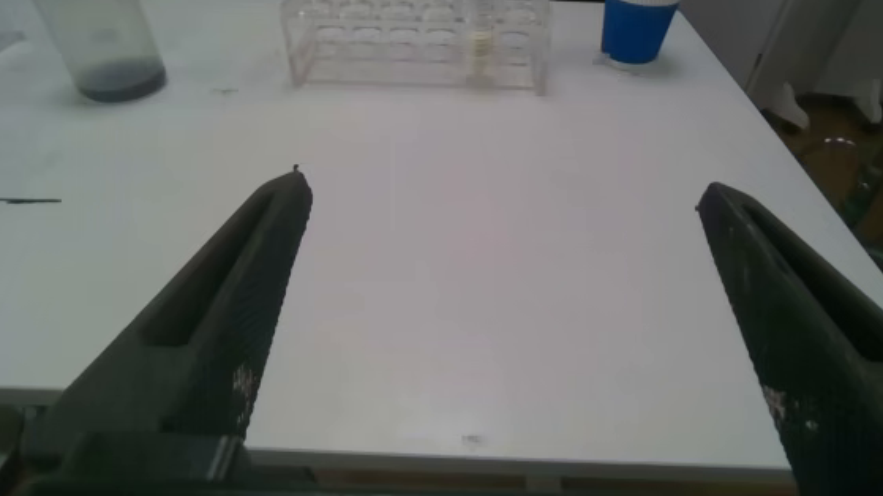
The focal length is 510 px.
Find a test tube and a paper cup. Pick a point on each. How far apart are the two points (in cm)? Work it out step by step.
Test tube: at (477, 54), depth ≈ 46.5 cm
Paper cup: at (643, 0), depth ≈ 47.3 cm
Gap in the image plane ≈ 16.3 cm
Depth gap = 47.3 − 46.5 = 0.8 cm
Straight-line distance = √(gap in the image plane² + depth gap²) = √(16.3² + 0.8²) = 16.3 cm
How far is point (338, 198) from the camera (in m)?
0.365
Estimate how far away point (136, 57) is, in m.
0.444
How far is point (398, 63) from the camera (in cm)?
47.5
